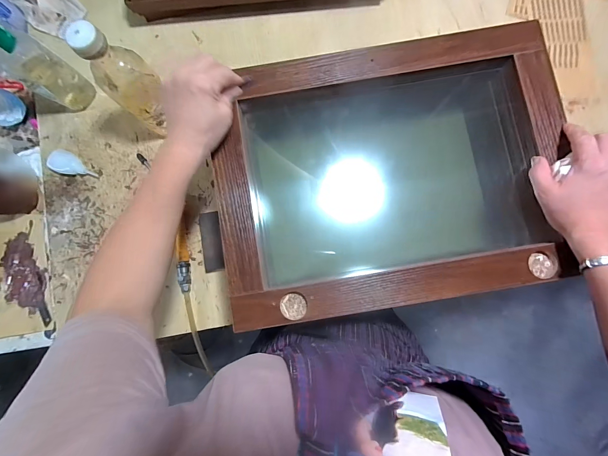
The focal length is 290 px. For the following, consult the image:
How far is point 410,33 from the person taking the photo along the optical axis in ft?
1.84

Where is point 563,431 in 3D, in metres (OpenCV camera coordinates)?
(1.087, 0.852, 1.201)

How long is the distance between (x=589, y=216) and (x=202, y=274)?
21.57 inches

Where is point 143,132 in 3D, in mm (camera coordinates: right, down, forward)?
(-311, -185, 553)

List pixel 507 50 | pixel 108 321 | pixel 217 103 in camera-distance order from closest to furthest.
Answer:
pixel 108 321 → pixel 217 103 → pixel 507 50

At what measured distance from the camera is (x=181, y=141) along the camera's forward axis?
32.7cm

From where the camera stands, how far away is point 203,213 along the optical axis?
1.706 feet

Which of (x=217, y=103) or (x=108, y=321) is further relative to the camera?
(x=217, y=103)

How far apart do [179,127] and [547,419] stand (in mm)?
1764

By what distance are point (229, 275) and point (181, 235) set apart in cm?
19.4

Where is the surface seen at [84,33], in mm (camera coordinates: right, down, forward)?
(-261, -231, 341)

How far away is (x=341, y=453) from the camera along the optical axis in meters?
0.20

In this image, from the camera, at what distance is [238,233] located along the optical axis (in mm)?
370

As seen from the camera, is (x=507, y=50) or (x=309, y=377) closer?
(x=309, y=377)

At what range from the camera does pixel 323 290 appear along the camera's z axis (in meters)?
0.36

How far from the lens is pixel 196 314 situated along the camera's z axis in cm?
50.7

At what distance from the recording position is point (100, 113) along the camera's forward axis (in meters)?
0.55

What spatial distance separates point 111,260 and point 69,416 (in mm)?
137

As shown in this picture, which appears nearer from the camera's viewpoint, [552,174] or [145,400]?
[145,400]

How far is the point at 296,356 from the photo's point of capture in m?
0.29

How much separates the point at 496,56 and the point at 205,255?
0.54 meters

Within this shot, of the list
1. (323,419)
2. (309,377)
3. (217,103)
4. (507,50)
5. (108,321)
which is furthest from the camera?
(507,50)

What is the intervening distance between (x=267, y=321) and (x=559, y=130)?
44.9cm
